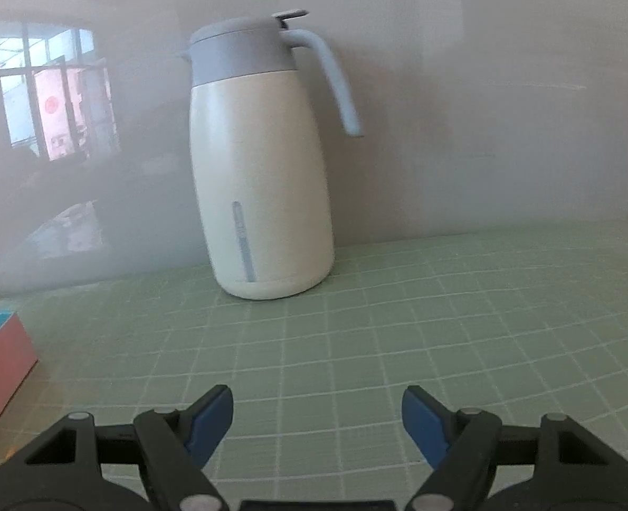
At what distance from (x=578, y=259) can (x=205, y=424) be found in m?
0.446

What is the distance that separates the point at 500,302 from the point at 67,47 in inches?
23.36

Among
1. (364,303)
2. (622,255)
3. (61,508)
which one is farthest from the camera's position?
(622,255)

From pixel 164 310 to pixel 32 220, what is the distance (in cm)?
30.4

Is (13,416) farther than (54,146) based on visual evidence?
No

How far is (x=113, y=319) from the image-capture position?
390 millimetres

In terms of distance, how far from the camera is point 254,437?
230mm

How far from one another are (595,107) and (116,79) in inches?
24.81

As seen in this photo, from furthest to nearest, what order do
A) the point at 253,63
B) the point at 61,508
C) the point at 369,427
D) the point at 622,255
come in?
the point at 622,255 > the point at 253,63 > the point at 369,427 > the point at 61,508

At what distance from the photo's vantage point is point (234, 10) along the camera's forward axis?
39.2 centimetres

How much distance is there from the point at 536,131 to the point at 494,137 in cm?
6.5

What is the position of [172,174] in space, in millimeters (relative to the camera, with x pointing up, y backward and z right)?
(105, -468, -176)

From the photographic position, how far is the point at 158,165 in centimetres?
46.2

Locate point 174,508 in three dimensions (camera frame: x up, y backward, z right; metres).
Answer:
(-0.040, -0.051, -0.023)

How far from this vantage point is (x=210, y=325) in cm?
35.7

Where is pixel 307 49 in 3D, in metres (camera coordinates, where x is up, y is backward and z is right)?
(0.232, -0.401, -0.008)

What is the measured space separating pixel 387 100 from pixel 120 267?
0.416m

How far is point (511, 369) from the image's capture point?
0.830 feet

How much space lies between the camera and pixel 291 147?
0.341m

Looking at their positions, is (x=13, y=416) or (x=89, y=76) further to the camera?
(x=89, y=76)

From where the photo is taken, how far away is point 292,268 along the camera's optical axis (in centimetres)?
37.4

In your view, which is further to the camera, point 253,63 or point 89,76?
point 89,76

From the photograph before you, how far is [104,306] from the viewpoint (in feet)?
1.371
